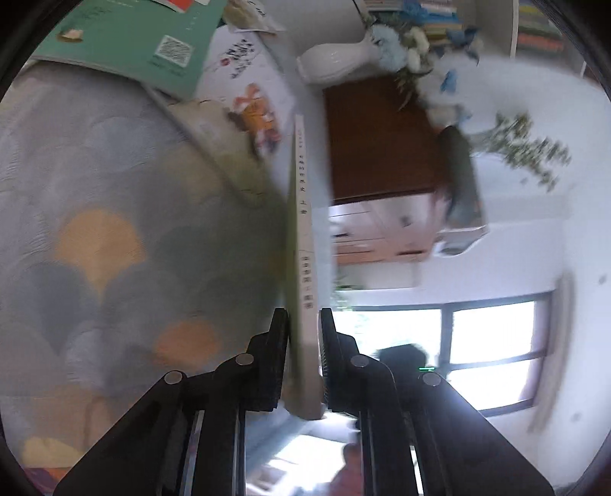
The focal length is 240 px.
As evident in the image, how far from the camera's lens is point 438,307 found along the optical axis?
144.5 cm

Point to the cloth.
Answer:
(96,229)

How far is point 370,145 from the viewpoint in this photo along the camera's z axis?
447mm

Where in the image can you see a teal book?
[126, 42]

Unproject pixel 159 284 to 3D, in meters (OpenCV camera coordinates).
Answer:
(-0.087, 0.018, 0.124)

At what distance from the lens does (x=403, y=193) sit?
0.409 meters

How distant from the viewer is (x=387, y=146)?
42.9 cm

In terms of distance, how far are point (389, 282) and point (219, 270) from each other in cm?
156.5

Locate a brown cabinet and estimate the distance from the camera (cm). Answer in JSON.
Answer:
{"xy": [382, 145], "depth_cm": 43.4}

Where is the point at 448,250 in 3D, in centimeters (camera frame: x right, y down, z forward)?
(78.6, -2.2, 110.0)

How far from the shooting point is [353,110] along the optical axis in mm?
477

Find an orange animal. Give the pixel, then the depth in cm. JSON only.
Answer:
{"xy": [252, 103], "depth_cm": 20.4}

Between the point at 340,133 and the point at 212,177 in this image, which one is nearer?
the point at 212,177

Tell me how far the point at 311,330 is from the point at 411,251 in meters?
1.070

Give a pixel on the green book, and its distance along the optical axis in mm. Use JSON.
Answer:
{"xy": [304, 229], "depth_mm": 130}

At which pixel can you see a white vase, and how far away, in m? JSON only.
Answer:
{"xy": [332, 65], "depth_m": 0.344}

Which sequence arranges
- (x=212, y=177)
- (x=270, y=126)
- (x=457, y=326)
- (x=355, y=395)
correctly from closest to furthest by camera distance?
(x=355, y=395) < (x=212, y=177) < (x=270, y=126) < (x=457, y=326)

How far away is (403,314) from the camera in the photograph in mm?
1581

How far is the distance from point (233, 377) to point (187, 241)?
0.354ft

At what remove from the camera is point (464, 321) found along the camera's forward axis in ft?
4.432

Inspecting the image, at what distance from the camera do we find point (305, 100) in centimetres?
37.9

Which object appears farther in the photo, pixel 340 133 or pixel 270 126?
pixel 340 133

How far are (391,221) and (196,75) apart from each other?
0.556 metres
